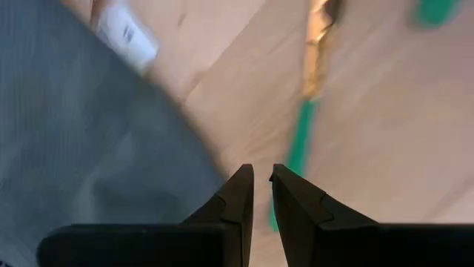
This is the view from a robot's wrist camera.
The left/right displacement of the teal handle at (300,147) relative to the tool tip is 3.5 centimetres right.
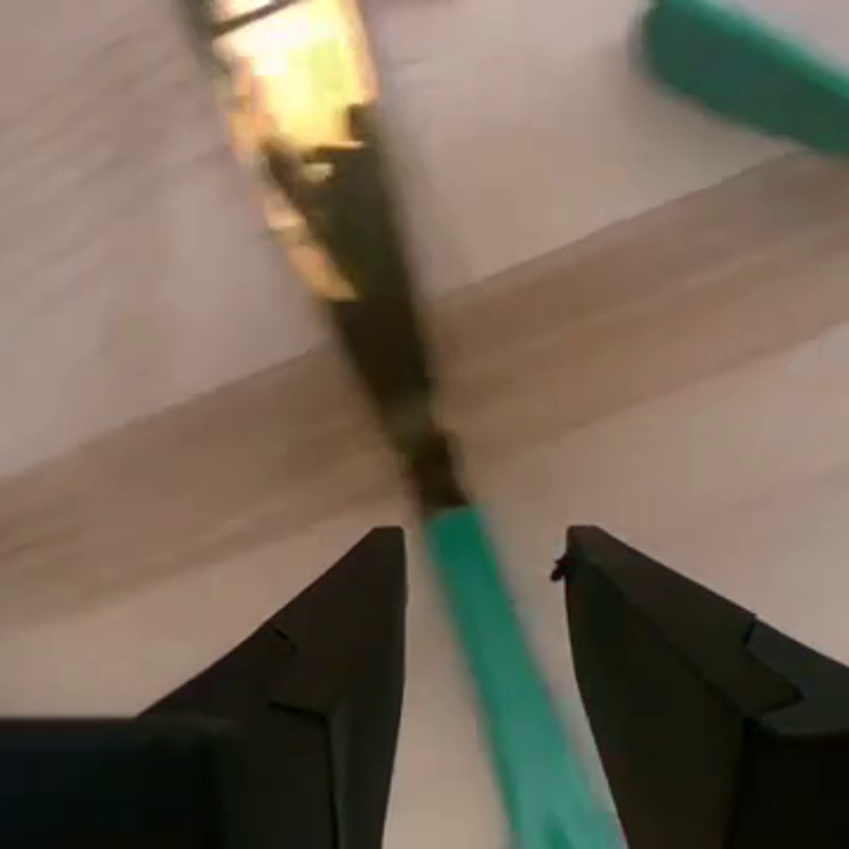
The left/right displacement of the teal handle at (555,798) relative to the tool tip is 1.5 centimetres right.
